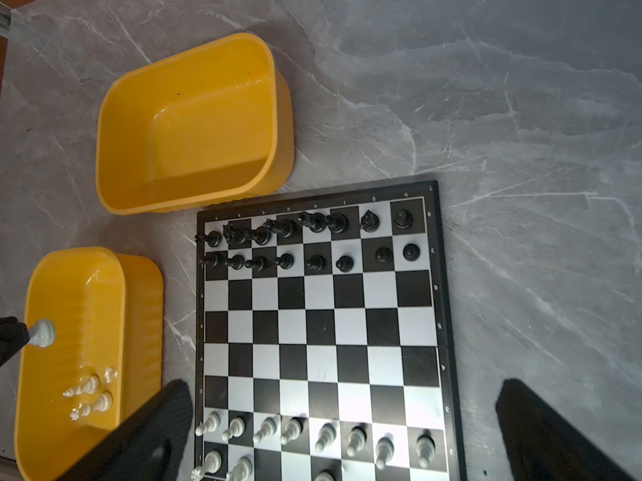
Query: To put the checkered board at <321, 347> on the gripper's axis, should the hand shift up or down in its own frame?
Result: The gripper should go down.
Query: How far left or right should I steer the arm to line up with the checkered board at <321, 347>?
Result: Should be 20mm left.
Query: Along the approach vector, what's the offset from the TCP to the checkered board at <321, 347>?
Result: Around 167mm to go.
